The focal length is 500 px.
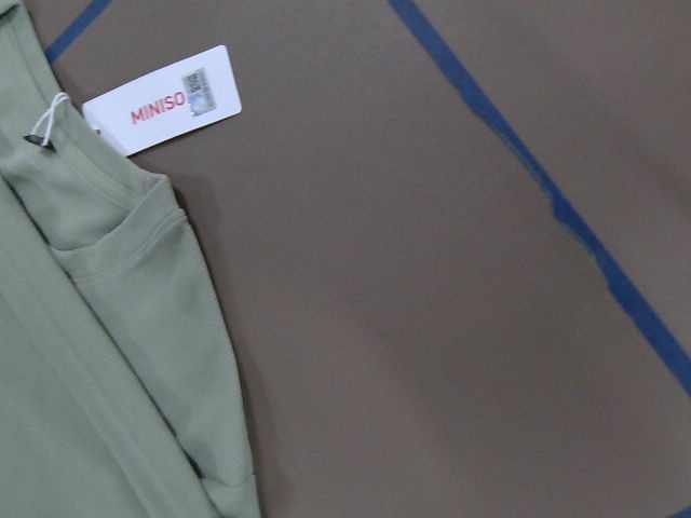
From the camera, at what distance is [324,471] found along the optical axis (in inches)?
10.33

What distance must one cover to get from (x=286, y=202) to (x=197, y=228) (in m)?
0.06

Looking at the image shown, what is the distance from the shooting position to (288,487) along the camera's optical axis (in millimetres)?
268

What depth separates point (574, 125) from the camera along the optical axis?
0.23 m

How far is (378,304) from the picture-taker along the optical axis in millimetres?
255

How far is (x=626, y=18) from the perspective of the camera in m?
0.22

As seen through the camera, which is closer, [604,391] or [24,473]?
[604,391]

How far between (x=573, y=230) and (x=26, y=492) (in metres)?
0.36

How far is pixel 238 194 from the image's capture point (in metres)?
0.28

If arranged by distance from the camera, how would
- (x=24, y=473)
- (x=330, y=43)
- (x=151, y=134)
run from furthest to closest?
1. (x=24, y=473)
2. (x=151, y=134)
3. (x=330, y=43)

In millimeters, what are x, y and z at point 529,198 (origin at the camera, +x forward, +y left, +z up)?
(234, -86, 28)

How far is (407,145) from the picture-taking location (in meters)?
0.25

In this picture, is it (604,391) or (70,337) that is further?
(70,337)

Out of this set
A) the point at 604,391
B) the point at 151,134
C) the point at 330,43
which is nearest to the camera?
the point at 604,391

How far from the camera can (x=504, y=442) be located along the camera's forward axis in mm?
237

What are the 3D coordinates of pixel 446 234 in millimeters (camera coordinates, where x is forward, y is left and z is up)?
(245, -49, 11)

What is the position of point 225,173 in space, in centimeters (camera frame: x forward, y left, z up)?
(27.9, 6.8, 4.7)

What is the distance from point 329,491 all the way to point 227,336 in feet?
0.32

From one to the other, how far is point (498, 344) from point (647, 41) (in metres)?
0.15

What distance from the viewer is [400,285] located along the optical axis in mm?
252

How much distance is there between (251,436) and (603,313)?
190 mm

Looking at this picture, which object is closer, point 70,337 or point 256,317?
point 256,317

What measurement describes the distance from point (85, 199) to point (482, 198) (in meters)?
0.23
